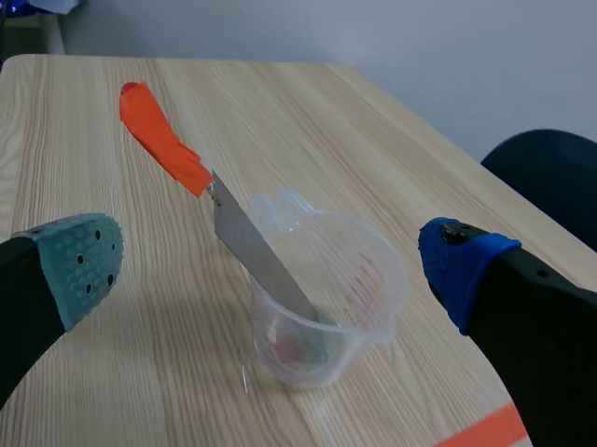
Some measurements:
Of the cup near (322, 312) and the point at (314, 57), the lower depth value goes to the cup near (322, 312).
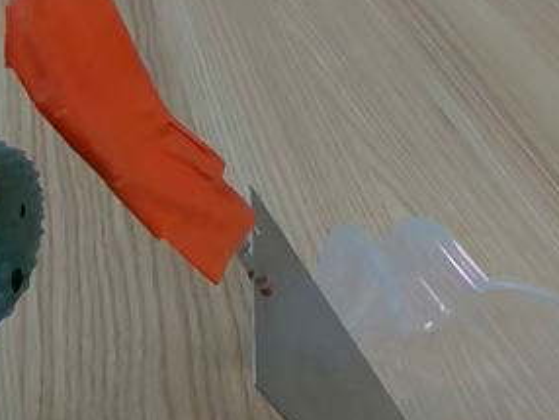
Of the point at (339, 184) and the point at (264, 36), the lower depth value goes to the point at (339, 184).
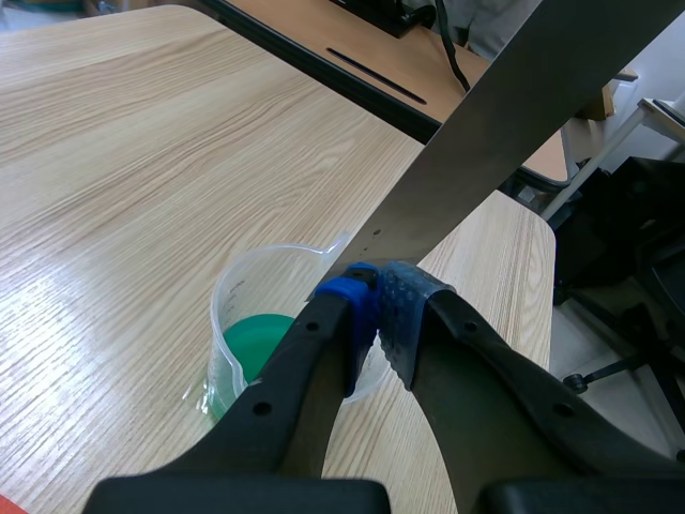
Of the point at (93, 403) and the point at (604, 313), the lower depth value goes to the point at (93, 403).
